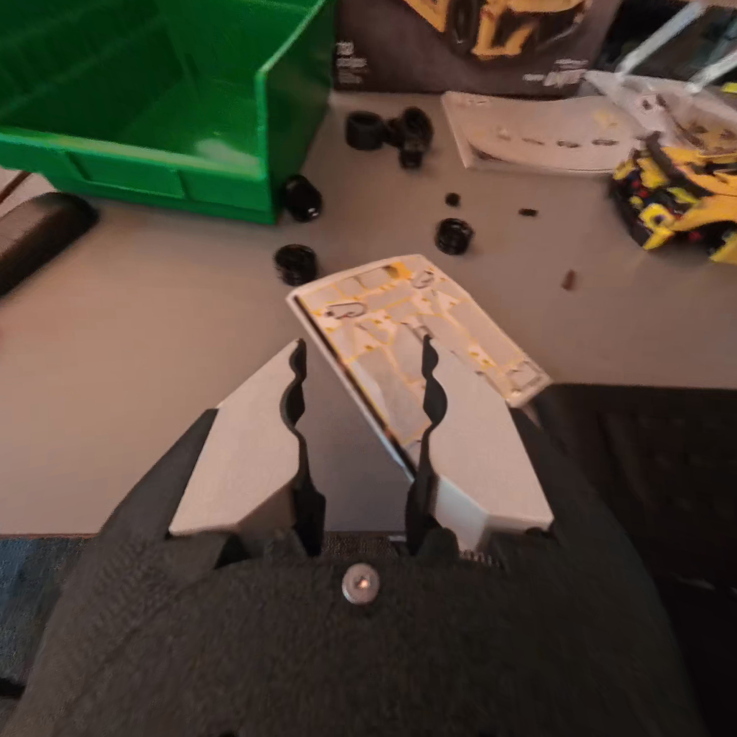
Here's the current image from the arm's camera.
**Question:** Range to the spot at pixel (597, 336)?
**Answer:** 23.4 cm.

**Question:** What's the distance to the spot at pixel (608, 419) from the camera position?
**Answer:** 17.6 cm.

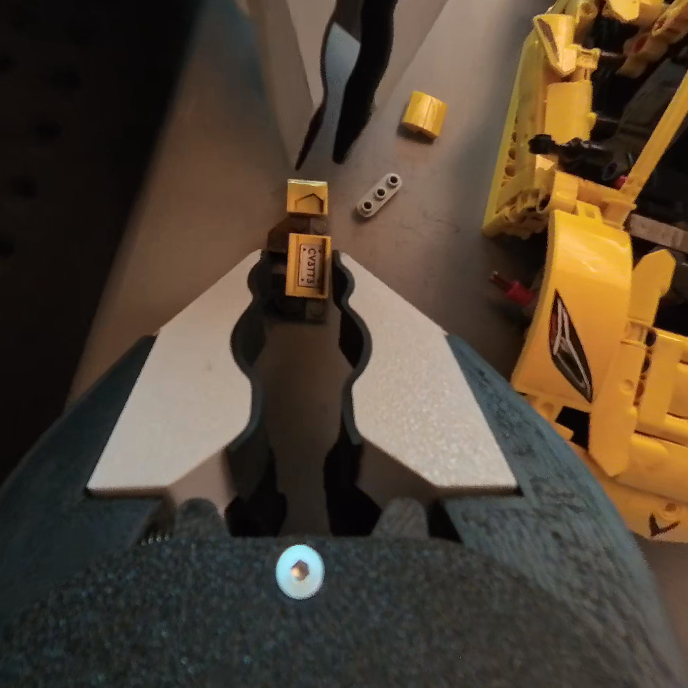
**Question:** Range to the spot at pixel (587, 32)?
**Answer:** 14.6 cm.

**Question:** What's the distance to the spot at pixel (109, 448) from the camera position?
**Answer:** 6.8 cm.

